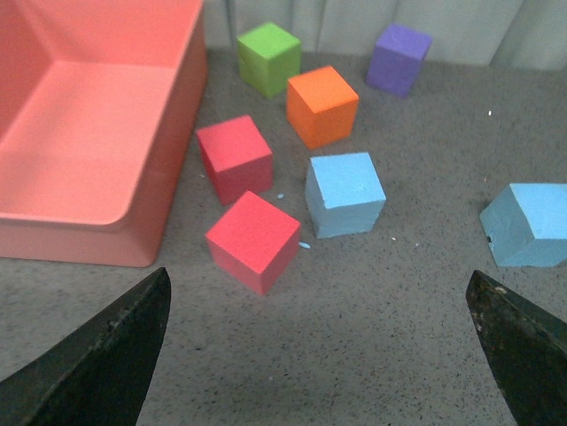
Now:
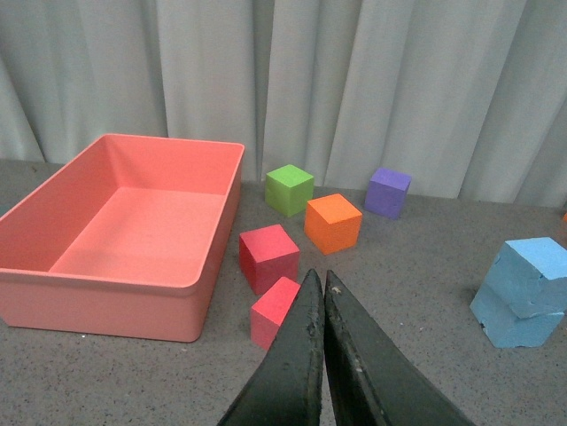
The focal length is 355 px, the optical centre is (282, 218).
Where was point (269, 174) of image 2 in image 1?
[241, 39]
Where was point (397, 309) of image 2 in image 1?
[391, 220]
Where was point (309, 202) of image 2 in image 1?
[291, 81]
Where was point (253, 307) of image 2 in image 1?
[208, 234]
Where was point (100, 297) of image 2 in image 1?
[15, 231]
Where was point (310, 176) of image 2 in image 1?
[296, 40]
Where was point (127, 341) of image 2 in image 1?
[73, 266]
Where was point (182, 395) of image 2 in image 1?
hidden
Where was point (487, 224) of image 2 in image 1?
[521, 103]
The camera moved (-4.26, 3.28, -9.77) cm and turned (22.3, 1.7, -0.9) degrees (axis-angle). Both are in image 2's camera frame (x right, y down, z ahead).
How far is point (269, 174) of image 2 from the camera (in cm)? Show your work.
Match in image 1: (241, 39)
Lens distortion: small
Without the rotation = (241, 39) rotated by (-22.3, -1.7, 0.9) degrees = (237, 189)
Disparity in x = 237 − 269 = -32 px
Pixels from centre = 237 − 282 = -45 px
Depth = (focal length × move right − pixels from centre × move ahead) ÷ disparity = (355 × (-4.26) − (-45) × (-9.77)) ÷ (-32) = (-1512.3 − 439.65) ÷ (-32) = -1951.95 ÷ (-32) = 61.0 cm
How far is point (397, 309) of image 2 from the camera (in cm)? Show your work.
Match in image 1: (391, 220)
Lens distortion: small
Without the rotation = (391, 220) rotated by (-22.3, -1.7, 0.9) degrees = (387, 367)
Disparity in y = 367 − 309 = 58 px
Pixels from centre = 367 − 218 = 149 px
Depth = (focal length × move down − pixels from centre × move ahead) ÷ disparity = (355 × 3.28 − 149 × (-9.77)) ÷ 58 = (1164.4 − (-1455.73)) ÷ 58 = 2620.13 ÷ 58 = 45.2 cm
